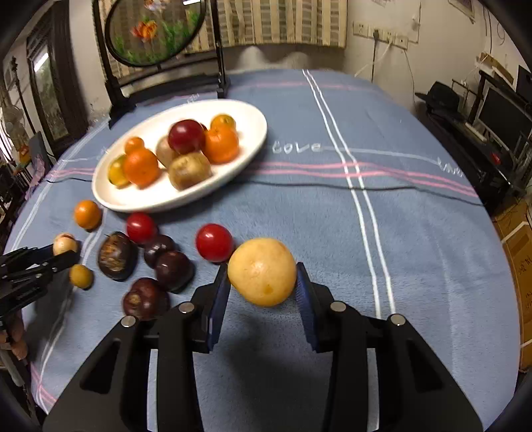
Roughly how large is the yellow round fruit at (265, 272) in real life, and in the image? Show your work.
Real size ≈ 3.8 cm
Opposite edges: (239, 246), (289, 296)
Apparent size = √((289 − 239)² + (296 − 246)²) = 71 px
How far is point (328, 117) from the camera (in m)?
0.295
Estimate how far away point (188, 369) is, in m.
0.045
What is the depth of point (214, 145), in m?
0.213
